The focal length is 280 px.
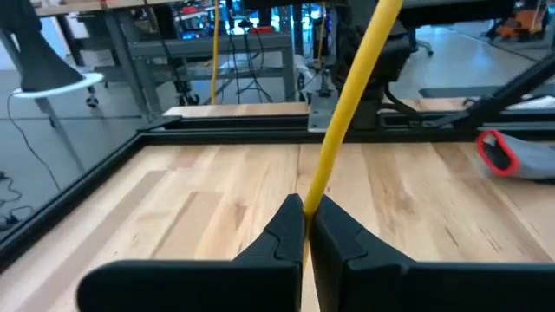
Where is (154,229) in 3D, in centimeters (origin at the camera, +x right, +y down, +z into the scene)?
(-13.5, 7.6, 30.2)

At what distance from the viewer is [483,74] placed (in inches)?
109.16

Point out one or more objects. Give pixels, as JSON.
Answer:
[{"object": "yellow cord", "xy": [314, 192]}]

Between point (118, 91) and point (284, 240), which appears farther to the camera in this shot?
point (118, 91)

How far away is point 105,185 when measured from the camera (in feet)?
1.267

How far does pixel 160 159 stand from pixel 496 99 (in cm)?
48.3

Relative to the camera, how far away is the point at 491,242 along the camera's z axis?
0.250m

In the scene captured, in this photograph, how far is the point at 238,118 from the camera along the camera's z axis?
19.90 inches

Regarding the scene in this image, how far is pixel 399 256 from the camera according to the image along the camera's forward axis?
0.061m

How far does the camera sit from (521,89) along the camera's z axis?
1.169 feet

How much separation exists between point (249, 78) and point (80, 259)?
7.069 feet

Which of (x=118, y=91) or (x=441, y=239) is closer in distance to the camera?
(x=441, y=239)

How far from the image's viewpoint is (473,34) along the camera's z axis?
4.252m

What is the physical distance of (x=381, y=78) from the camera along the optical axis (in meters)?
0.383

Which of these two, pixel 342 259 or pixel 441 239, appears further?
pixel 441 239

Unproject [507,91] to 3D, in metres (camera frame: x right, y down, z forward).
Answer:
(0.299, -0.088, 0.364)

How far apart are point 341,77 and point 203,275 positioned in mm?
379

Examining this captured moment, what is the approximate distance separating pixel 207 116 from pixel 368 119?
11.23 inches
